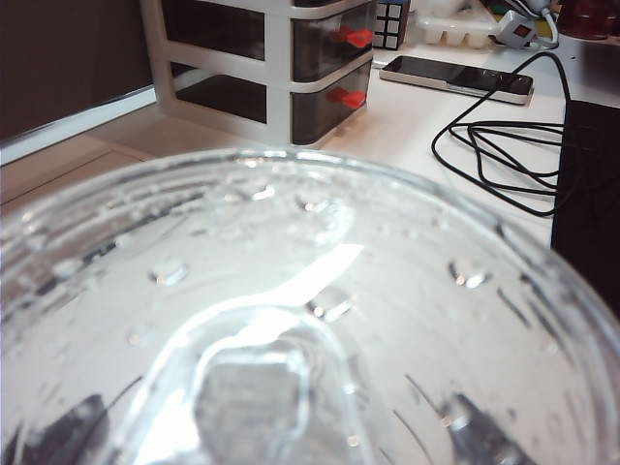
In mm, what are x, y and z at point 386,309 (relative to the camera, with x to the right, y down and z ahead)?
(34, 38, 223)

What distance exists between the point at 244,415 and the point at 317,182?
18.5cm

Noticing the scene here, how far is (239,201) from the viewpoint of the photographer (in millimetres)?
296

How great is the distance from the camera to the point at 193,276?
0.771 ft

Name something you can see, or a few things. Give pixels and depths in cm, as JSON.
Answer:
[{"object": "cup lid", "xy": [291, 329], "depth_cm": 20.9}]

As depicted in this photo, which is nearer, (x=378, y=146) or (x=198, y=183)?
(x=198, y=183)

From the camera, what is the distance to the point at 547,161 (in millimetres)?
361

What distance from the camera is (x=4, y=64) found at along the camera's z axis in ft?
0.94

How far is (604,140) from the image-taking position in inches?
15.29

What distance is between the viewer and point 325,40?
0.32 meters

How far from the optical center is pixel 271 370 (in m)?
0.19

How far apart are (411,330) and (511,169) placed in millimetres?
199

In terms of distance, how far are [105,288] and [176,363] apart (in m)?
0.07

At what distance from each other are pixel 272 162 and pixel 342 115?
0.297 ft

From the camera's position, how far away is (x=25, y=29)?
29.0 centimetres

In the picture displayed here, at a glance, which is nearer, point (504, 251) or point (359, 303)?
point (359, 303)

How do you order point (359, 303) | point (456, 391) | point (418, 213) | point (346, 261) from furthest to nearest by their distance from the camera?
point (418, 213)
point (346, 261)
point (359, 303)
point (456, 391)

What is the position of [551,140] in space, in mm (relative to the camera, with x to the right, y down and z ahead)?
(208, -83, 393)
